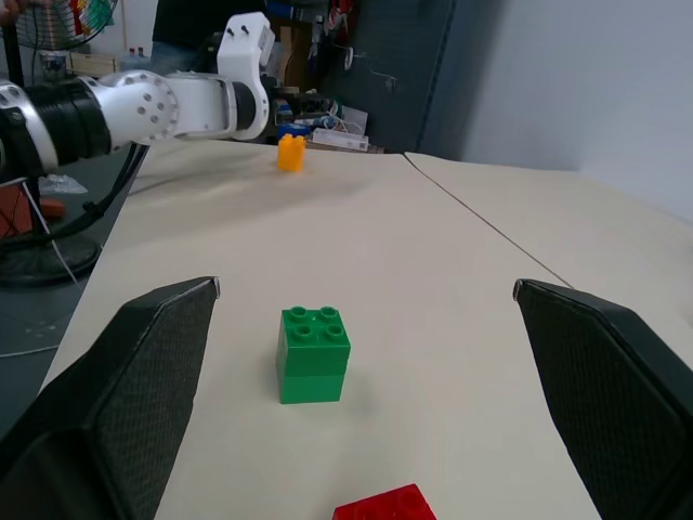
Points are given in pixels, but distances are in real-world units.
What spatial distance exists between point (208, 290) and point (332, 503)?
0.125 m

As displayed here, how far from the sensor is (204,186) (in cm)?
45.2

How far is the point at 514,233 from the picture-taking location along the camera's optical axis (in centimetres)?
48.1

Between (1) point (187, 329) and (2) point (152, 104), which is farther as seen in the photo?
(2) point (152, 104)

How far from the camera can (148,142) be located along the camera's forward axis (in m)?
0.364

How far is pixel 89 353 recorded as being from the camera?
6.3 cm

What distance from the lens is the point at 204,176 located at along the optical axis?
47.8 centimetres

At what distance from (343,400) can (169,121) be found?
278 millimetres

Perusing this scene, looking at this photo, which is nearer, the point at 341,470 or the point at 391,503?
the point at 391,503

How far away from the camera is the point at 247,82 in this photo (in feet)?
1.392

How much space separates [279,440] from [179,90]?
305 millimetres

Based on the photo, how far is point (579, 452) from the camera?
75mm

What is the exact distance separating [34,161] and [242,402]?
24.2 centimetres

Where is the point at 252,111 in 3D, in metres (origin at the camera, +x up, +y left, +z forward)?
(0.148, 0.087, 0.424)

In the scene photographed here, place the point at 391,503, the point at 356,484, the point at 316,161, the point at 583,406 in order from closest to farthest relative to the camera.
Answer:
the point at 583,406 → the point at 391,503 → the point at 356,484 → the point at 316,161

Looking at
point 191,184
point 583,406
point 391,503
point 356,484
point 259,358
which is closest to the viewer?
point 583,406

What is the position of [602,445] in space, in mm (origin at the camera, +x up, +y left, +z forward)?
(-31, -43, 69)

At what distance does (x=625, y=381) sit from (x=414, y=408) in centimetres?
17.4

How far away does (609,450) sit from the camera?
68mm

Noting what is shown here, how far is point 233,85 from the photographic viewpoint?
0.407 m

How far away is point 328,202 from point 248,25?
0.641ft

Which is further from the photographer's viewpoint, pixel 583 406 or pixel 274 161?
pixel 274 161

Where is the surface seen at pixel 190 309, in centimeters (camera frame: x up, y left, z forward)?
(-1.0, 3.0, 8.4)
